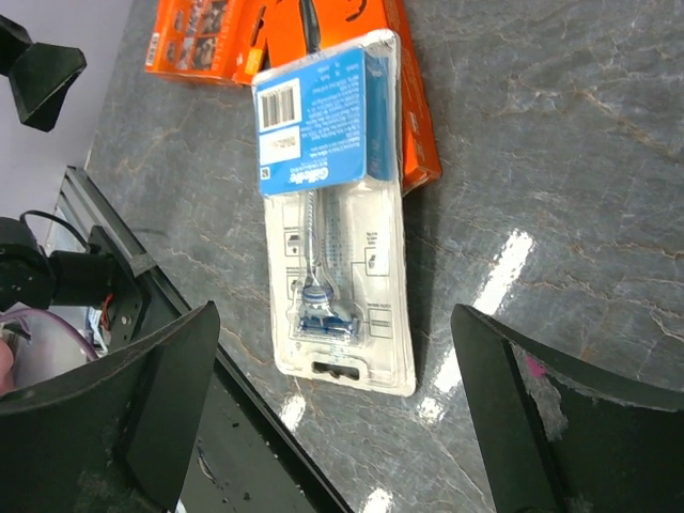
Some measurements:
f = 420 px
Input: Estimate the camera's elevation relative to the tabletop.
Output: 20.6cm
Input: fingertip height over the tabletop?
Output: 9.3cm
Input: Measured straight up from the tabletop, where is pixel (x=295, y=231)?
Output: 2.5cm
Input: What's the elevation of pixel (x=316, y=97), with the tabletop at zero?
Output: 5.2cm
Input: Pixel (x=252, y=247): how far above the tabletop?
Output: 0.0cm
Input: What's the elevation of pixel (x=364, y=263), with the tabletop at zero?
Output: 1.8cm
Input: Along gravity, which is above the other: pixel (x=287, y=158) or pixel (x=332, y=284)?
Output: pixel (x=287, y=158)
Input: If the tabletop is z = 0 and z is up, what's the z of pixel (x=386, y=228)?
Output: 2.1cm
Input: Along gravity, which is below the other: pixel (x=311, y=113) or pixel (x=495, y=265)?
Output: pixel (x=495, y=265)
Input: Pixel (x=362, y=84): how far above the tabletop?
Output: 5.0cm
